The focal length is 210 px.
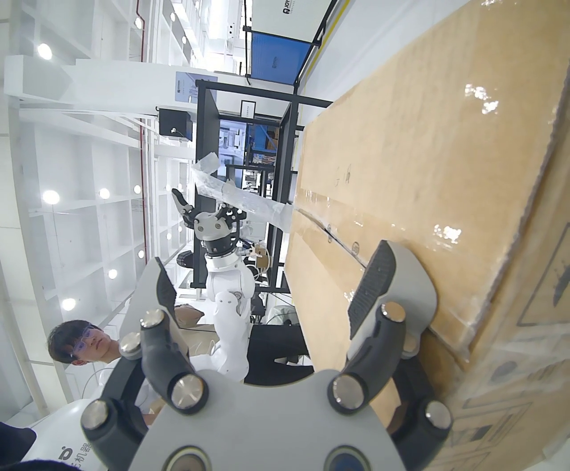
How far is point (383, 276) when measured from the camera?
0.086 m

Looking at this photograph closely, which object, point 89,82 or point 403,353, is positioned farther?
point 89,82

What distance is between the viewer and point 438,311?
0.261 feet

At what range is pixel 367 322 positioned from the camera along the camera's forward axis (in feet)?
0.253

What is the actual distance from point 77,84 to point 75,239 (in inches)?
92.23

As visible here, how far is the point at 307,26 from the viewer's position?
8.234ft

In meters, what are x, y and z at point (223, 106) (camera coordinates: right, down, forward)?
(-0.937, -2.145, 3.518)

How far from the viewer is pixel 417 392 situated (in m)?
0.069

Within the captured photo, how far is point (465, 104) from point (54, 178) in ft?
14.863

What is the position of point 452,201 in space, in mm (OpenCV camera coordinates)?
(65, -12, 77)

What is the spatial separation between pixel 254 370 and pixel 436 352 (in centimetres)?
100.9

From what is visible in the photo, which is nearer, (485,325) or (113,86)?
(485,325)

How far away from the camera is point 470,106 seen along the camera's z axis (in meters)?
0.072

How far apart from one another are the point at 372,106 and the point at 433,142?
0.065 metres

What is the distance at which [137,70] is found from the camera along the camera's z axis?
2602 mm

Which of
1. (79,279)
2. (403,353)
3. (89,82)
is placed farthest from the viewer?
(79,279)

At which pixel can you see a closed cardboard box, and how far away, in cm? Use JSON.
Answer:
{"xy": [423, 155], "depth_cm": 9.2}

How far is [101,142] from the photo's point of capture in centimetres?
369.1
